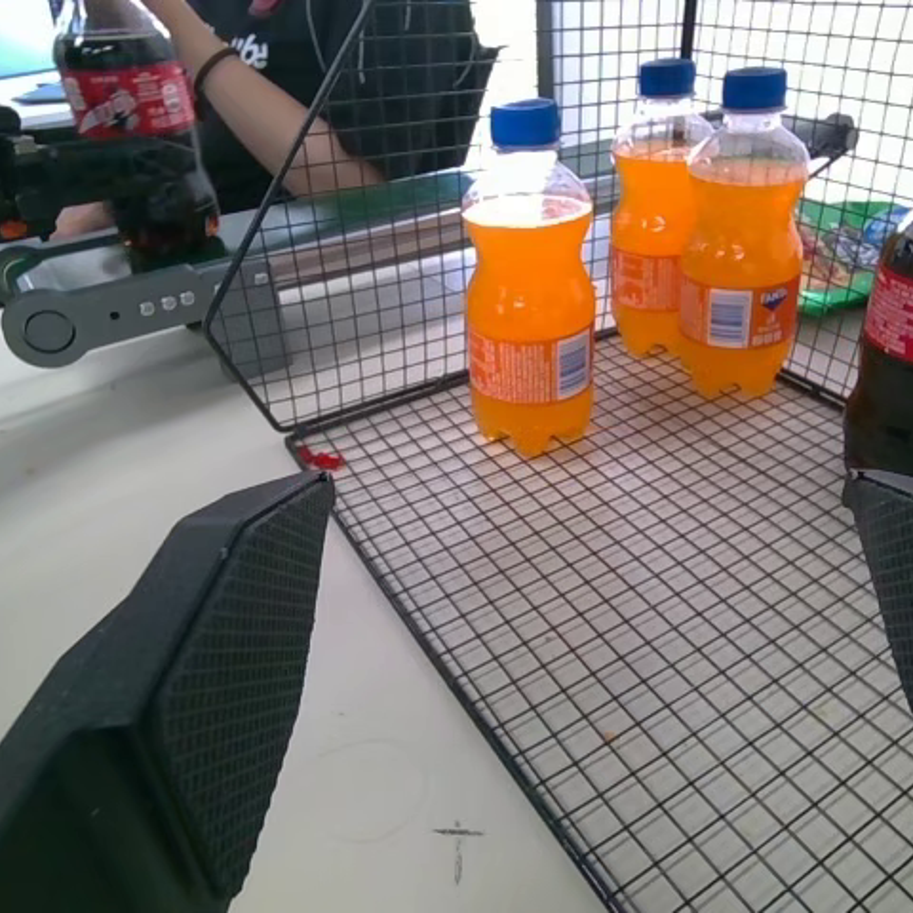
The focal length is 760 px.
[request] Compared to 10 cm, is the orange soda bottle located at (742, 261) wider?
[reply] Nope
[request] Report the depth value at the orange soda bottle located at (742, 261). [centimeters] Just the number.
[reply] 37.0
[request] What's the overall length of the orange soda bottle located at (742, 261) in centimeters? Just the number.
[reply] 15.2
